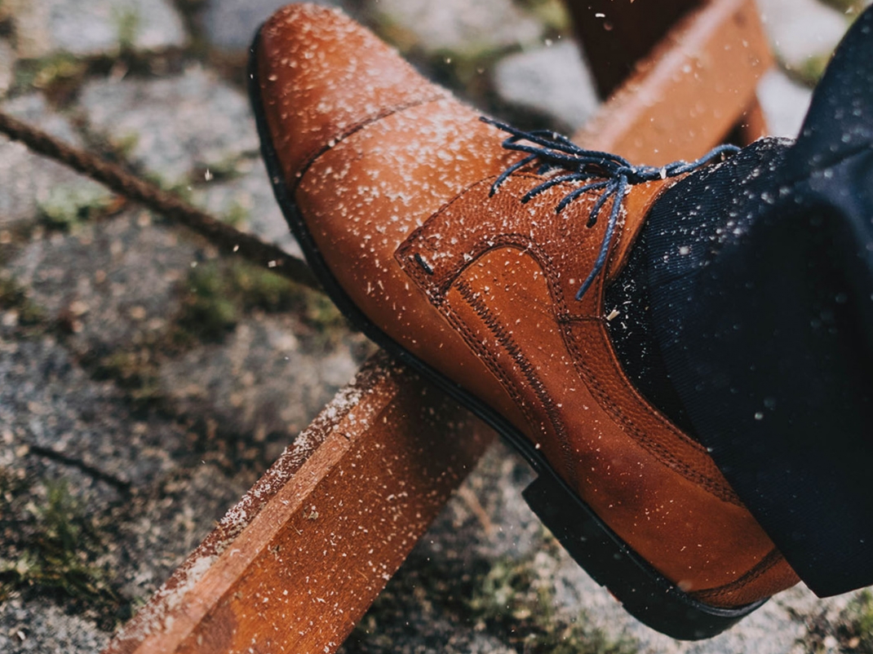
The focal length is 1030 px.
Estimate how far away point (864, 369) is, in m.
0.314
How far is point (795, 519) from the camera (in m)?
0.337
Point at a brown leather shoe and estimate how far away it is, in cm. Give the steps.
Location: (505, 302)
Edge pixels: (281, 11), (740, 616)
Size in pixels = sqrt((740 - 281)**2 + (616 - 11)**2) = 759 px
Physical size ~ 29.1 cm
Depth = focal length * physical size / size in pixels = 1030 * 29.1 / 759 = 39.5 cm
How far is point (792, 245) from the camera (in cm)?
31.3
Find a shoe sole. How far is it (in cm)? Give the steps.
Location: (549, 484)
Edge pixels: (246, 72), (685, 635)
Size in pixels = sqrt((685 - 246)**2 + (635 - 72)**2) = 714 px
Physical size ~ 27.4 cm
Depth = focal length * physical size / size in pixels = 1030 * 27.4 / 714 = 39.5 cm
